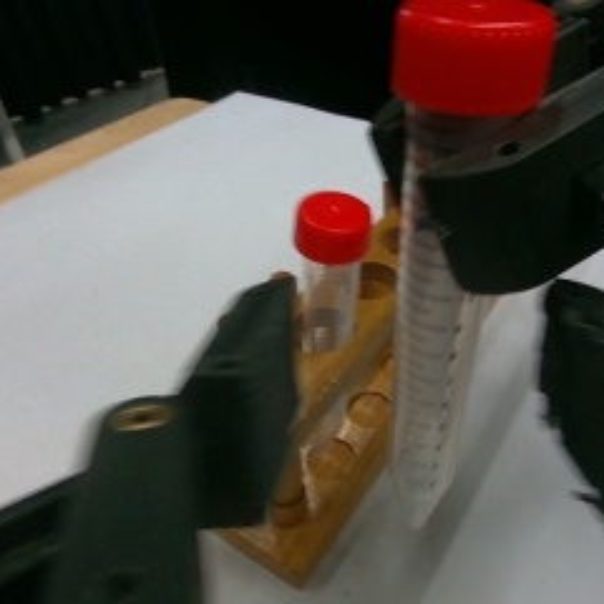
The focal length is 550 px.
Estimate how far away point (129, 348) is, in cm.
29.2
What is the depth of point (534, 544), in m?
0.212
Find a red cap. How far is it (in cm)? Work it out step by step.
Location: (474, 44)
Opposite edges: (393, 57), (549, 57)
Size in pixels = 549 − 393 = 156 px
Actual size ≈ 2.1 cm
Depth = focal length × actual size / size in pixels = 550 × 2.1 / 156 = 7.4 cm
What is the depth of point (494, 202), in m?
0.072
